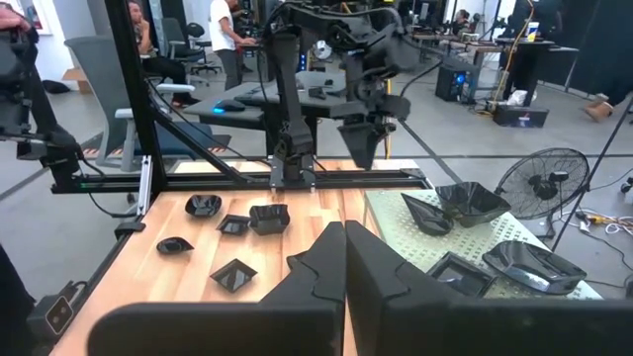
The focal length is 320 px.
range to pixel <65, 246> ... 1.87 m.
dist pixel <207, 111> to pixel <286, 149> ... 0.57 m.
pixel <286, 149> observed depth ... 0.85 m.
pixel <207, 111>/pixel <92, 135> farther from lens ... Pixel <92, 135>.
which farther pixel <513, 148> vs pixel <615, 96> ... Pixel <615, 96>.
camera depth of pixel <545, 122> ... 4.05 m.
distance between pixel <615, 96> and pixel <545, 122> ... 0.98 m.
